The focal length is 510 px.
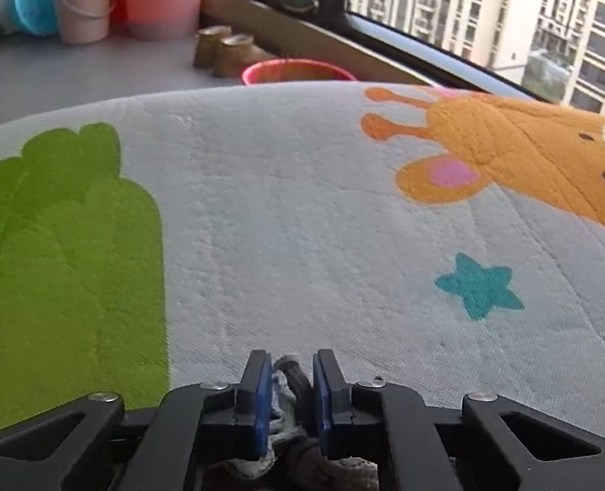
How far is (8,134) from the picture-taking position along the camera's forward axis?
0.301 m

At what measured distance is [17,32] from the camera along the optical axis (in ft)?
6.806

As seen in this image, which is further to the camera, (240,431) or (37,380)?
(37,380)

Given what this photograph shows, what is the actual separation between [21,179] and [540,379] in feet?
0.943

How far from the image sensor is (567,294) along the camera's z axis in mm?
237

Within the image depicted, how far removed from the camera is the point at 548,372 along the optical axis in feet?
0.658

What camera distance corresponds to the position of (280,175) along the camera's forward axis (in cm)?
27.9

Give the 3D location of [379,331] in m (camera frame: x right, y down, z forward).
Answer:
(0.032, 0.036, 0.211)

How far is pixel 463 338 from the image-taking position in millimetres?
212

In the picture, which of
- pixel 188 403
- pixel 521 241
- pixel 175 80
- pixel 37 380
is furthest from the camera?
pixel 175 80

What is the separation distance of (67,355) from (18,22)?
244.8 cm

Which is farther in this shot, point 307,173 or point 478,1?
point 478,1

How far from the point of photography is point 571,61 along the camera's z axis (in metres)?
1.144

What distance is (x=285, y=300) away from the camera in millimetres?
218

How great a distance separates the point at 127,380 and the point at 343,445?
109 millimetres

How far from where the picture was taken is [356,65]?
1.501 m

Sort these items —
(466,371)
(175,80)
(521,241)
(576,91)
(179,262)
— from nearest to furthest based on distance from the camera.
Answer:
(466,371) < (179,262) < (521,241) < (576,91) < (175,80)

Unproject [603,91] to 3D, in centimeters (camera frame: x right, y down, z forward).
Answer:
(77.7, -39.4, 110.1)

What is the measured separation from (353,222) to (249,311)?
0.256ft

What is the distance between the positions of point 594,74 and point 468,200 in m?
1.135

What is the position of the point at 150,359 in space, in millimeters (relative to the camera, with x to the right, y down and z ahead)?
(-59, 44, 189)

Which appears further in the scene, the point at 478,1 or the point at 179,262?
the point at 478,1
